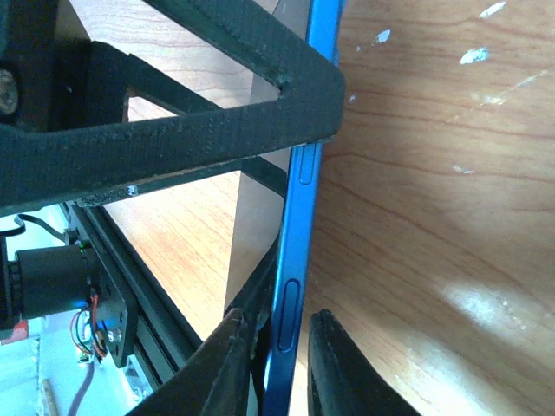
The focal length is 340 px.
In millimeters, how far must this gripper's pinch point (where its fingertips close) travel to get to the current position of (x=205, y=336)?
122

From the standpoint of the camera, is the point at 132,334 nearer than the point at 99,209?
Yes

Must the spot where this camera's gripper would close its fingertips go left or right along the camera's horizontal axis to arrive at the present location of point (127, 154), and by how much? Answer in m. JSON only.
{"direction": "left", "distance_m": 0.027}

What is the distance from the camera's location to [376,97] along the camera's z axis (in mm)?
112

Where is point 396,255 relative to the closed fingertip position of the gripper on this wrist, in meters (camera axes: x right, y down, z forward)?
(0.037, -0.017, 0.014)

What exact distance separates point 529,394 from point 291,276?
0.067 m

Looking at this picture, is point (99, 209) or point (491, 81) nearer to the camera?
point (491, 81)

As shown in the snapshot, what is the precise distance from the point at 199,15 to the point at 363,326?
0.350 feet

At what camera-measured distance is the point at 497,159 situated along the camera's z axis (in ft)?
0.287

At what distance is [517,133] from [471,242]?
30 mm

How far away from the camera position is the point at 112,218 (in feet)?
1.031

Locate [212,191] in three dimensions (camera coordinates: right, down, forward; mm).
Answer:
(-35, -8, 187)

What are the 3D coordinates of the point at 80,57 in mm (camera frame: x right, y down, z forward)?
(-68, -52, 116)

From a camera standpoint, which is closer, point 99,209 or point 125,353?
point 125,353

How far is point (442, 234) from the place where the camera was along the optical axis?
98mm

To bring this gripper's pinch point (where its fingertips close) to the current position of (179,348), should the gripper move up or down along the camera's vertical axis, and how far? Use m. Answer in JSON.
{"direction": "down", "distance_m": 0.061}

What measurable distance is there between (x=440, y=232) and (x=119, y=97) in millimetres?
125

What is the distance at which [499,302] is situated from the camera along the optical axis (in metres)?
0.088

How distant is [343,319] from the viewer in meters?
0.126

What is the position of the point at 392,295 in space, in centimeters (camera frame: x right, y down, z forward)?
(3.8, 2.9, 11.1)

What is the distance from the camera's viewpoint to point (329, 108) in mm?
77

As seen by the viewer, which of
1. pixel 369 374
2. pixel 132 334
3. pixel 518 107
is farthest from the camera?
pixel 132 334

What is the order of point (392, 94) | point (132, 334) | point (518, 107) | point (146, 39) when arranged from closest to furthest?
point (518, 107) < point (392, 94) < point (146, 39) < point (132, 334)

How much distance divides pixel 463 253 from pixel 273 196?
0.080 m

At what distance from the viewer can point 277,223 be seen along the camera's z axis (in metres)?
0.150

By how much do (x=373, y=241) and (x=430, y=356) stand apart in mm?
39

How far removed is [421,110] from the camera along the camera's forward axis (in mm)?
101
